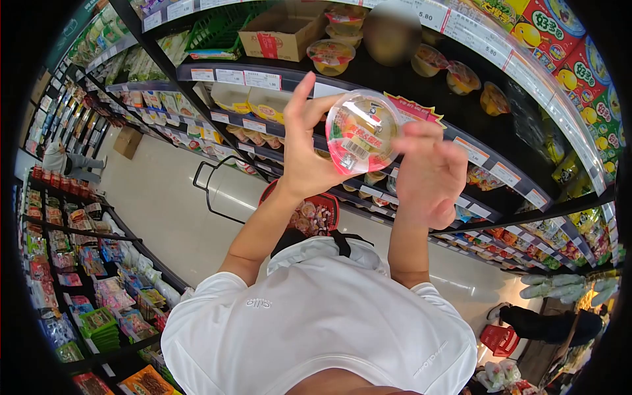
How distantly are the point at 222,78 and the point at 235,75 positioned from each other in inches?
1.89

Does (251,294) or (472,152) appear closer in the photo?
(251,294)

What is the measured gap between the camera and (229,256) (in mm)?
357

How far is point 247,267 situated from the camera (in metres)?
0.334

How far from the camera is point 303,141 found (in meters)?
0.198

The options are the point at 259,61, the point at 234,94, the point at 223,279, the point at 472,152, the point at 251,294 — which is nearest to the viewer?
the point at 251,294

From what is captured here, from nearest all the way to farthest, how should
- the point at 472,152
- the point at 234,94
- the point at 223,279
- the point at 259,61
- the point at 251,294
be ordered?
the point at 251,294, the point at 223,279, the point at 472,152, the point at 259,61, the point at 234,94

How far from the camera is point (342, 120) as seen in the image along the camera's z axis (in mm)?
198

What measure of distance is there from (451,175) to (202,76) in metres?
0.569

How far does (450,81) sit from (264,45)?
41.3 cm

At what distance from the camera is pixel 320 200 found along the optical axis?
1.338 metres

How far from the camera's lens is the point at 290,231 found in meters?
0.974

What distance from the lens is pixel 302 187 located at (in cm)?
24.3

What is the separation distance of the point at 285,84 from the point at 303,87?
259 millimetres

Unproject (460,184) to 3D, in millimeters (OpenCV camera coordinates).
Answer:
(140, -14, 171)

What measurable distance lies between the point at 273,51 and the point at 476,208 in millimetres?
750

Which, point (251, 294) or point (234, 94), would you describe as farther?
point (234, 94)

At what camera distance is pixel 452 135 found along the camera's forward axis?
322 millimetres

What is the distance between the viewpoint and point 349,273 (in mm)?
347

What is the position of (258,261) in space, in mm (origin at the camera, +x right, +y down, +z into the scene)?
(-123, 121, 357)

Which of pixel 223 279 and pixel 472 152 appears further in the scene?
pixel 472 152

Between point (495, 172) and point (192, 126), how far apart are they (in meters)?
1.349

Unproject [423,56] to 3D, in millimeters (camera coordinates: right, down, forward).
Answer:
(205, -291, 302)
